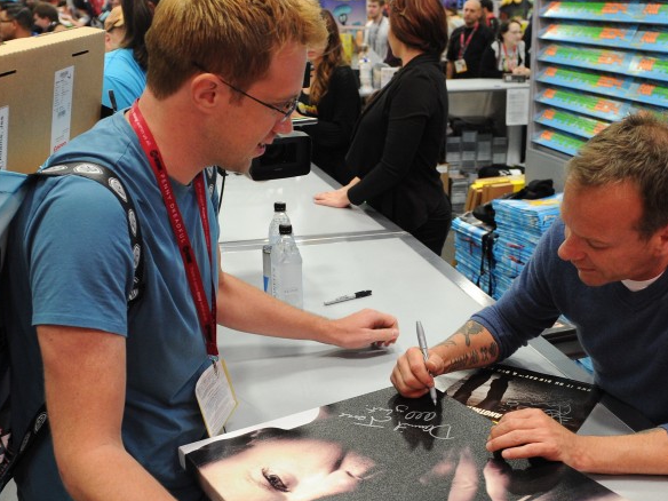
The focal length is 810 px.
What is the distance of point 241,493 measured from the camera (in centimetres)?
120

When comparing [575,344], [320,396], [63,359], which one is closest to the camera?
[63,359]

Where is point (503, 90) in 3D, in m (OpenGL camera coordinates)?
(1.43, 1.34, -6.75)

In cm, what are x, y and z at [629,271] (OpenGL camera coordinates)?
(55, -4, -145)

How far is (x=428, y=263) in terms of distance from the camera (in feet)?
8.20

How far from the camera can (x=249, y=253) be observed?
2.68 m

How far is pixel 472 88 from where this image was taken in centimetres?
660

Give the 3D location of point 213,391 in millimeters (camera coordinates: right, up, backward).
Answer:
(-204, -243, -1414)

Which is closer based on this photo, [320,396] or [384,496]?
[384,496]

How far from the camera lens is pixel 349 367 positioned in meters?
1.76

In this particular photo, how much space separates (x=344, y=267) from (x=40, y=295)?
1.50 meters

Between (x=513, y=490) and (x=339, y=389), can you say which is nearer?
(x=513, y=490)

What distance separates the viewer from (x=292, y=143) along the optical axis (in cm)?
272

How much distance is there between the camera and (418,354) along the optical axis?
150 cm

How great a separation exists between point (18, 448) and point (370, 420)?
55 centimetres

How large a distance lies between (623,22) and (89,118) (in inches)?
107

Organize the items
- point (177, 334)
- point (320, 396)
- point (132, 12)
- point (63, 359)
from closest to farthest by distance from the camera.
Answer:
1. point (63, 359)
2. point (177, 334)
3. point (320, 396)
4. point (132, 12)

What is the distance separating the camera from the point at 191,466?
1312 millimetres

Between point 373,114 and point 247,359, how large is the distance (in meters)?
1.80

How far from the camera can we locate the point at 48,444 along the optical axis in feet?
4.35

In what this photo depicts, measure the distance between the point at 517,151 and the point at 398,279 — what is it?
4526mm

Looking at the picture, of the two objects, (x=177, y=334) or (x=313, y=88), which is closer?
(x=177, y=334)

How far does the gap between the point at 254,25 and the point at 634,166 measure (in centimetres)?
67
